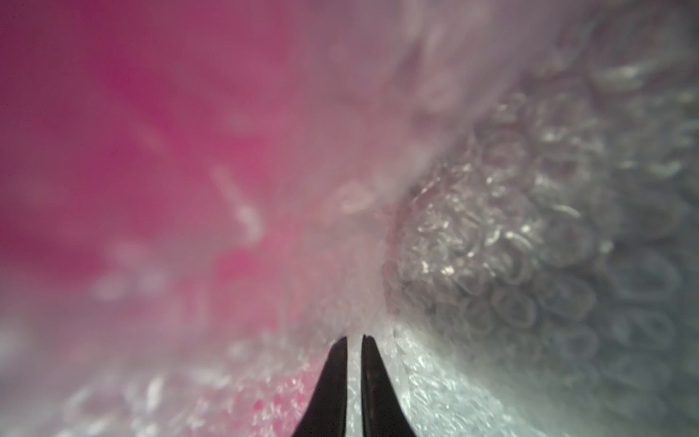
Do you think the surface at 609,123 or the surface at 381,331 is closer to the camera?
The surface at 609,123.
What distance separates the surface at 484,130 from the camera?
About 6.0 cm.
From where this photo was taken, how far away is the surface at 590,74?
About 4.4 cm.
The surface at 308,423 — depth?
About 5.8 cm.
Work out how far the surface at 617,118 is from the camera's viewpoint.
About 4.4 cm.
The surface at 293,392 — depth?
About 10.3 cm.
How far is it from the surface at 381,331 over to the surface at 293,392?
About 4.5 cm.
